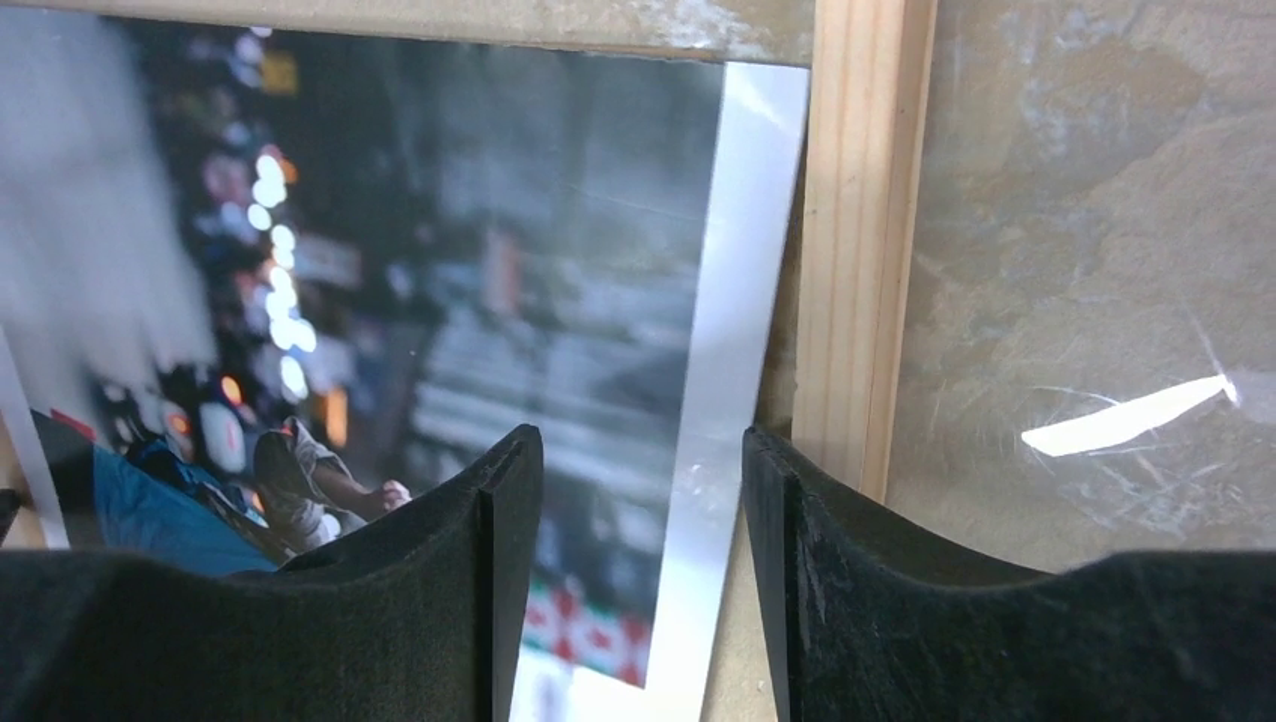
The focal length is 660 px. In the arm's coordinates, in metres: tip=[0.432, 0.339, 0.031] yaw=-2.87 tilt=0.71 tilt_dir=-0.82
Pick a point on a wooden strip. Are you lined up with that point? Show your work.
Wooden strip: at (874, 33)
Spot straight below the gripper: (663, 419)
Error right in the image ≈ 0.042 m
Error up in the image ≈ 0.082 m
Image right, in the arm's axes = (cos(yaw), sin(yaw)) = (cos(-2.87), sin(-2.87)) = (-0.963, -0.268)
Image up, in the arm's axes = (-sin(yaw), cos(yaw)) = (0.268, -0.963)
Move = error right * image right + error up * image up = 0.042 * (-0.963, -0.268) + 0.082 * (0.268, -0.963) = (-0.018, -0.090) m
Goal = tip + move = (0.432, 0.339) + (-0.018, -0.090) = (0.414, 0.249) m
Length of the move = sqrt((-0.018)^2 + (-0.090)^2) = 0.092 m
Lined up (within 0.02 m)? 0.092 >= 0.02, so no
